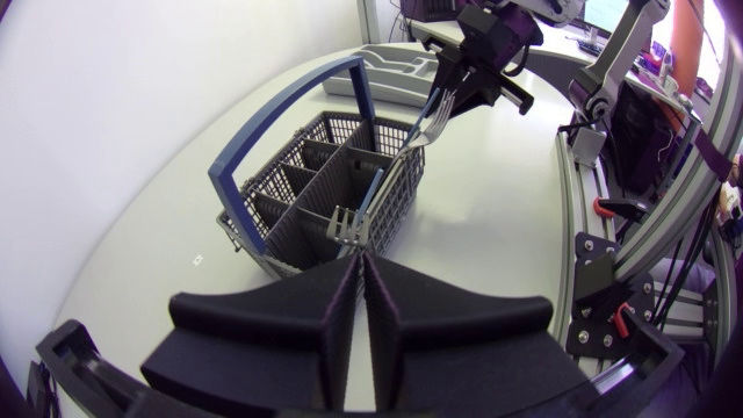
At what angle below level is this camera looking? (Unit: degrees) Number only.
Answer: 51
